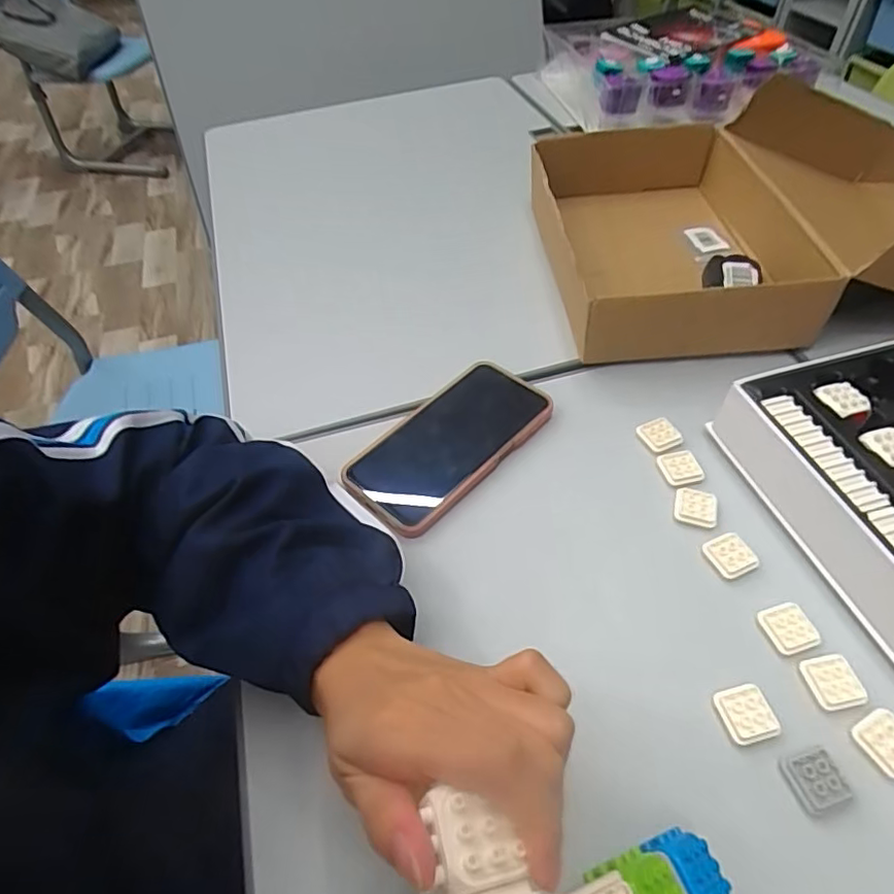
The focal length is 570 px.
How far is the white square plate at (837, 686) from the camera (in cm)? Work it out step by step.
Opposite edges: (819, 656), (848, 709)
Real span: about 3.4 cm
Span in pixels = sqrt((848 - 819)^2 + (709 - 656)^2) = 60 px
Depth = focal length * real span / span in pixels = 570 * 3.4 / 60 = 32.3 cm
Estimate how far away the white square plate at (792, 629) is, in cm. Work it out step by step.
Opposite edges: (772, 606), (805, 651)
Real span: about 3.4 cm
Span in pixels = sqrt((805 - 772)^2 + (651 - 606)^2) = 56 px
Depth = focal length * real span / span in pixels = 570 * 3.4 / 56 = 34.6 cm
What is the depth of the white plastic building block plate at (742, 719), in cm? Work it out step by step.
Opposite edges: (732, 687), (760, 742)
Real span: about 3.4 cm
Span in pixels = sqrt((760 - 732)^2 + (742 - 687)^2) = 62 px
Depth = focal length * real span / span in pixels = 570 * 3.4 / 62 = 31.3 cm
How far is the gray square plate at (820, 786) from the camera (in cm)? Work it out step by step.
Opposite edges: (798, 752), (833, 810)
Real span: about 3.5 cm
Span in pixels = sqrt((833 - 798)^2 + (810 - 752)^2) = 68 px
Depth = focal length * real span / span in pixels = 570 * 3.5 / 68 = 29.3 cm
